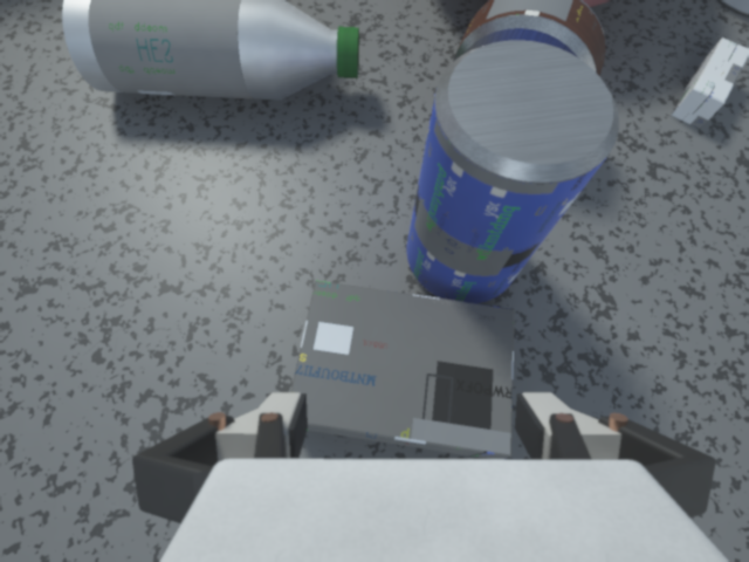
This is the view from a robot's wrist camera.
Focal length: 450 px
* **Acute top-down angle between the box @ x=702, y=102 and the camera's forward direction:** 32°
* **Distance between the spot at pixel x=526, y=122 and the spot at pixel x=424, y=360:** 0.111m
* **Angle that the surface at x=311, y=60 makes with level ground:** 70°
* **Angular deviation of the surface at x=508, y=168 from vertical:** 45°
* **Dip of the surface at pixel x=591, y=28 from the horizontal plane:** 36°
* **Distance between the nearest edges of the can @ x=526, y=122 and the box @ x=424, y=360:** 0.009m
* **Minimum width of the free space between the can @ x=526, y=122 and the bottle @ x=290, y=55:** 0.100m
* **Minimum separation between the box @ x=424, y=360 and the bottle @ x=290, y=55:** 0.138m
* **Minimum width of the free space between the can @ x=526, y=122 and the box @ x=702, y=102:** 0.162m
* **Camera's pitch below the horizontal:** 66°
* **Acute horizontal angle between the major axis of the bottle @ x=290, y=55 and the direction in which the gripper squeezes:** 2°
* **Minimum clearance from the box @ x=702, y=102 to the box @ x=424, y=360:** 0.213m
